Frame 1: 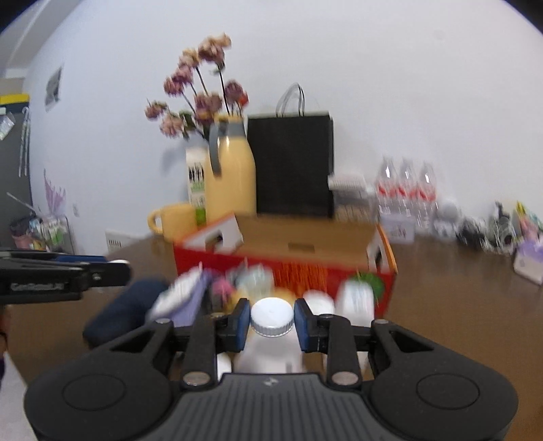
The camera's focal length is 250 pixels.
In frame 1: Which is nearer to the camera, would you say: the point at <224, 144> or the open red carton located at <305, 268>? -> The open red carton located at <305, 268>
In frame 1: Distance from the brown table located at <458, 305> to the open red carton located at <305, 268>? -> 26 cm
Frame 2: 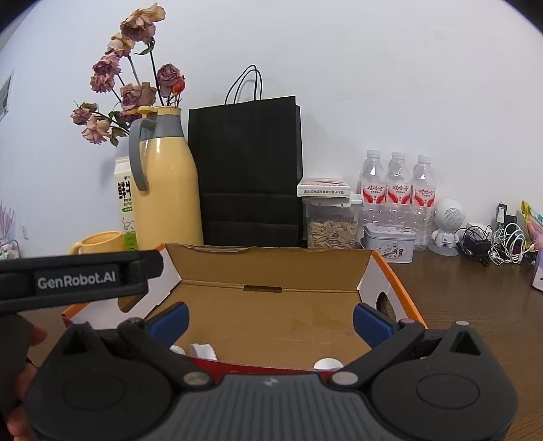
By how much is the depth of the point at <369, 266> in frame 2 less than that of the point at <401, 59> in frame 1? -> 21 cm
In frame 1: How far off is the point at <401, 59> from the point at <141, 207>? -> 121 cm
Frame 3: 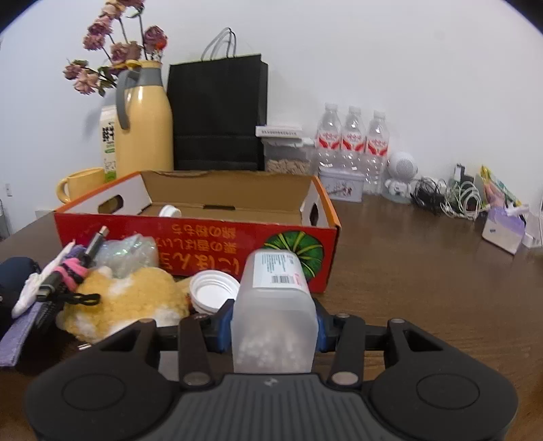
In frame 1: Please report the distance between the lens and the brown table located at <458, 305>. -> 31 cm
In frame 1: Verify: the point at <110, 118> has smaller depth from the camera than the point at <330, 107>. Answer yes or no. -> No
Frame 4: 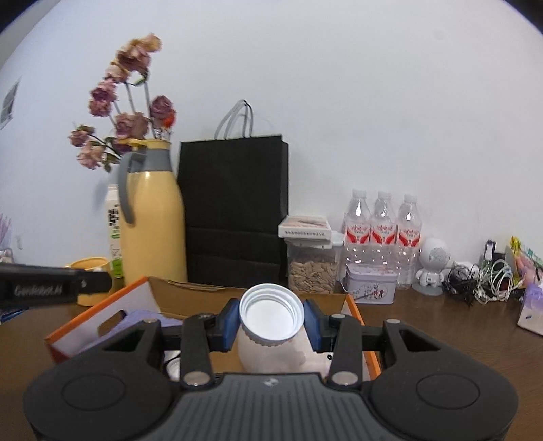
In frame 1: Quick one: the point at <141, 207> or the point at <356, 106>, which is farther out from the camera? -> The point at <141, 207>
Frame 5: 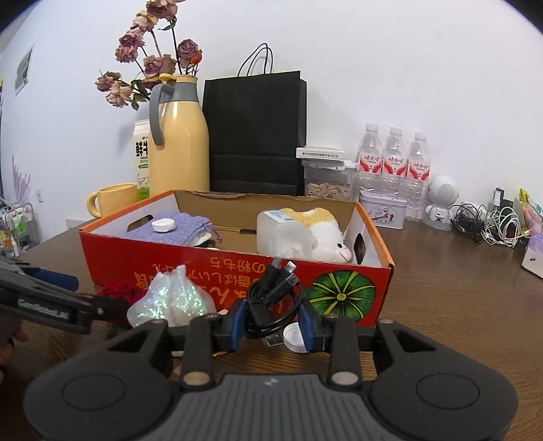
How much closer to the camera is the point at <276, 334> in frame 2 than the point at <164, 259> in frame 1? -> 22 cm
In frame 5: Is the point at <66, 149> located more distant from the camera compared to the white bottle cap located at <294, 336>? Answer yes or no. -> Yes
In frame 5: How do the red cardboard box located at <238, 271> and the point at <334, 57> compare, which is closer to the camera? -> The red cardboard box located at <238, 271>
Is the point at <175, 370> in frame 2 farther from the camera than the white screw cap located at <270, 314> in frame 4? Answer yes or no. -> No
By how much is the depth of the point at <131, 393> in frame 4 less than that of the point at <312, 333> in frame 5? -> 5 cm
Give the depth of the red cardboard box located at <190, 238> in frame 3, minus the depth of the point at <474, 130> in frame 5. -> -24 cm
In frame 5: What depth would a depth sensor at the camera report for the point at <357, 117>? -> 55 cm
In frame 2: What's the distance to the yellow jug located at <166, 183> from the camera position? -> 40 cm
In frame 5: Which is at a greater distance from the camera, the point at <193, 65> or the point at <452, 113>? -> The point at <452, 113>
